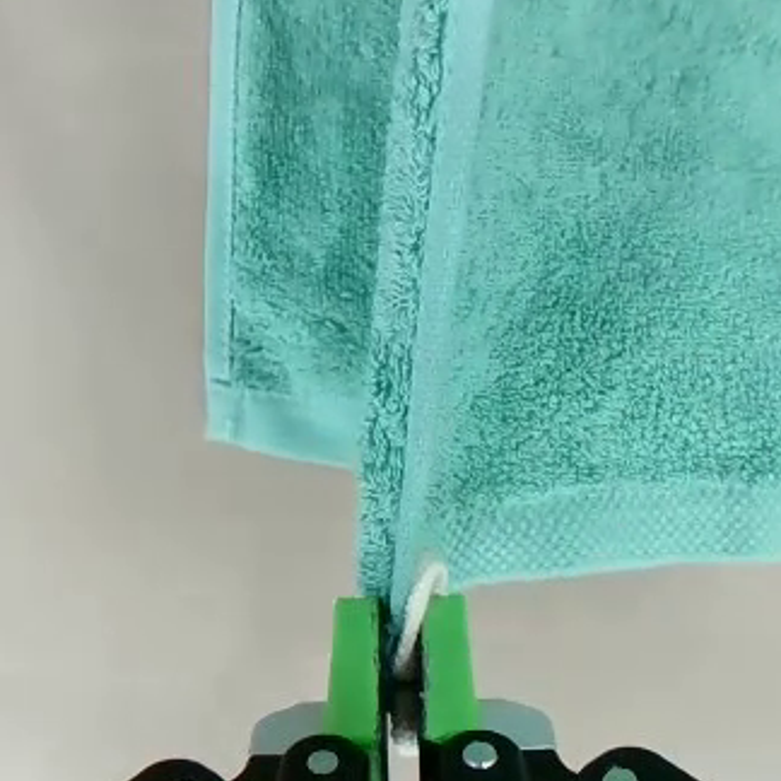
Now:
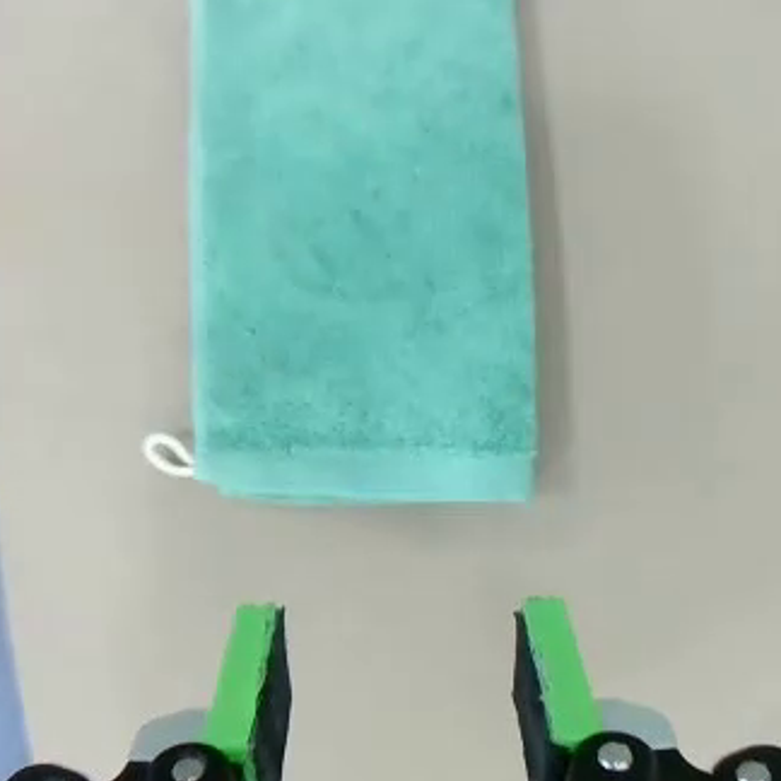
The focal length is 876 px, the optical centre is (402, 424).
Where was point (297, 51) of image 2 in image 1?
out of view
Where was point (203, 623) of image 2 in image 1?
[153, 626]
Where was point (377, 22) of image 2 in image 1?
out of view
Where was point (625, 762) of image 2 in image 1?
on the gripper
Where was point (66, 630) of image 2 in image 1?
out of view
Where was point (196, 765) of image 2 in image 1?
on the gripper
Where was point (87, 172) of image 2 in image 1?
out of view
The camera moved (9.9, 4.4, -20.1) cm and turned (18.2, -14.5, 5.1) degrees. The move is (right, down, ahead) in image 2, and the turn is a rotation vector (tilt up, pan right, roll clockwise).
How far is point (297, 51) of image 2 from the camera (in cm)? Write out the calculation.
Same point in image 1: out of view, so can't triangulate
Estimated depth ~ 39.8 cm
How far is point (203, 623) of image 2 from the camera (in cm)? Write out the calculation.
Same point in image 1: (153, 626)
Lens distortion: too large to triangulate
Estimated depth ~ 43.9 cm
